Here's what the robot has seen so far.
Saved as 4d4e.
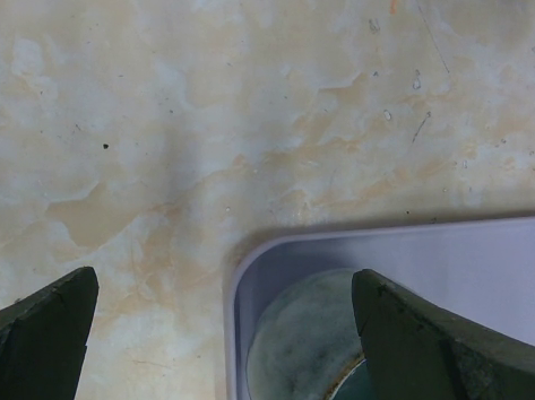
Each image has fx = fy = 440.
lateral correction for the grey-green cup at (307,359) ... right
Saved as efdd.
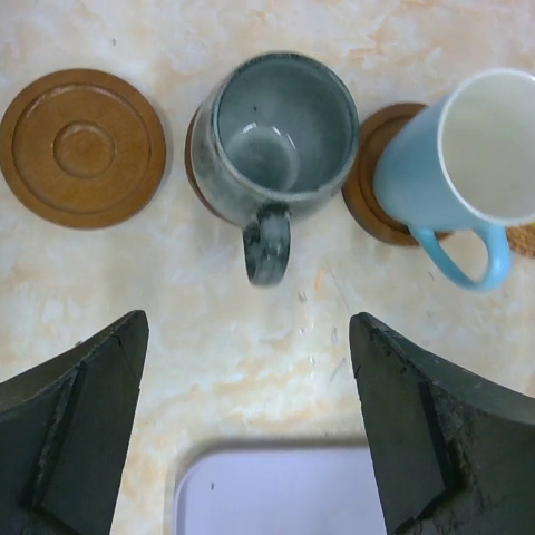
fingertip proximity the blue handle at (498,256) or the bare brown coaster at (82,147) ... blue handle
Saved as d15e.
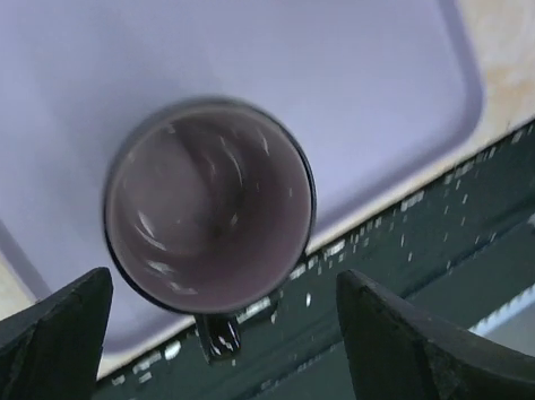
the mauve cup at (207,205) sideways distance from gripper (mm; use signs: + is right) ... -10
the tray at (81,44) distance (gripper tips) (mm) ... 159
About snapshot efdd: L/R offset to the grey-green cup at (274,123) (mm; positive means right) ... +17
